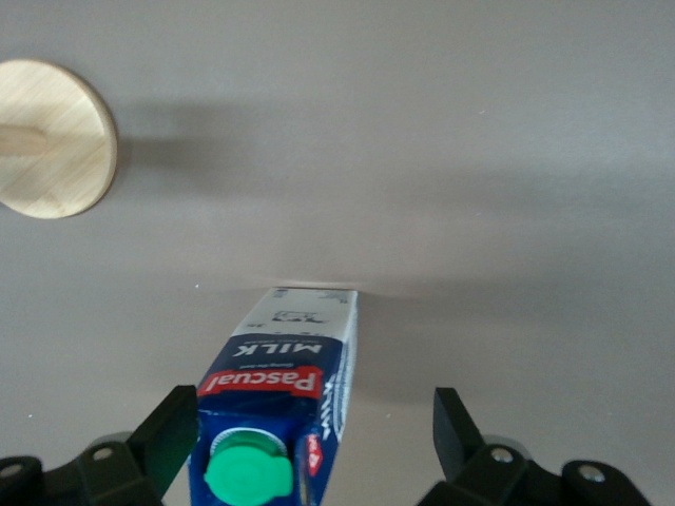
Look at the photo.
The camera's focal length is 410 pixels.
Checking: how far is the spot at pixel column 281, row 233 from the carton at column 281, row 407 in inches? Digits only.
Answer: 7.5
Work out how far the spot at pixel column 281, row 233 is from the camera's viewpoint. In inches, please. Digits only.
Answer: 13.5
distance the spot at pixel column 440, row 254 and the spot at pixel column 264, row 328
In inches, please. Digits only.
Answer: 6.4
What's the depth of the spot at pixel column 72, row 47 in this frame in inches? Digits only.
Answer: 12.5
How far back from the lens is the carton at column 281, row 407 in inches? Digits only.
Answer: 6.8
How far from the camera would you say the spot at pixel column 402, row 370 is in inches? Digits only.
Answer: 14.3
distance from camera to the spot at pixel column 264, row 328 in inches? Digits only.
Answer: 9.9
